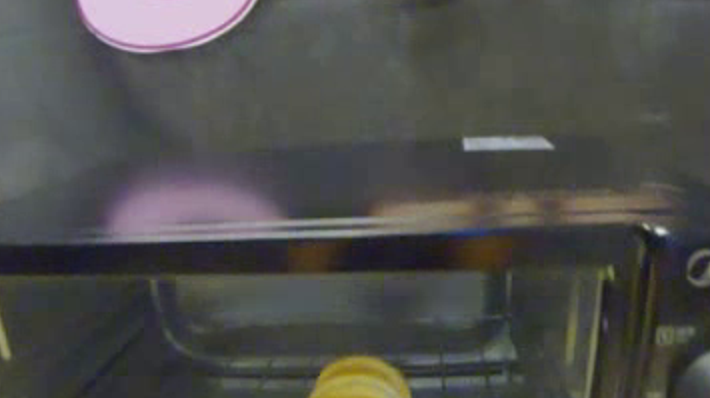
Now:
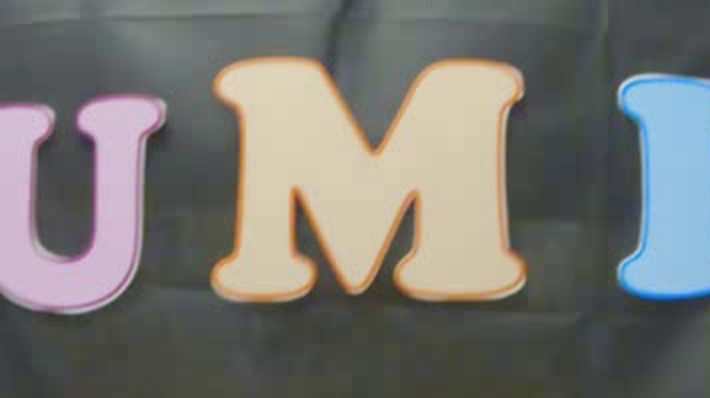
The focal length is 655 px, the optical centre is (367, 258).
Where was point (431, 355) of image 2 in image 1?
[596, 45]
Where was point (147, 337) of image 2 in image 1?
[282, 56]
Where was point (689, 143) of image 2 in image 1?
out of view
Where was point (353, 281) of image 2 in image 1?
out of view
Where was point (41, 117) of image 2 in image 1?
out of view
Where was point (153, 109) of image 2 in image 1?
out of view
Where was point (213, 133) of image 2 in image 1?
out of view
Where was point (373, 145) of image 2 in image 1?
out of view
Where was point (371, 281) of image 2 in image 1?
out of view
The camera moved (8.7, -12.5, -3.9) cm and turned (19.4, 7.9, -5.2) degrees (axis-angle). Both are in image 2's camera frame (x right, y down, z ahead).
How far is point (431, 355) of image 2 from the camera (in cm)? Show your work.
In image 1: (596, 45)
Lens distortion: too large to triangulate
Estimated depth: about 69.9 cm
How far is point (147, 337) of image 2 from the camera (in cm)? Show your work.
In image 1: (282, 56)
Lens distortion: too large to triangulate
Estimated depth: about 70.6 cm
